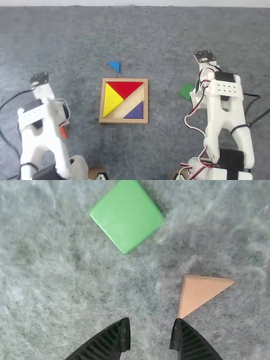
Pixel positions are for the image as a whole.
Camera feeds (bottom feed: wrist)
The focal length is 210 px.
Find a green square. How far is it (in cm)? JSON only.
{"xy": [126, 214], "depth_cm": 13.0}
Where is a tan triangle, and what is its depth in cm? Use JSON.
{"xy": [199, 292], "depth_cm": 15.1}
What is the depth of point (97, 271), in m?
0.153
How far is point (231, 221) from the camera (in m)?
0.141
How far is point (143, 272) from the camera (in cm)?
15.4
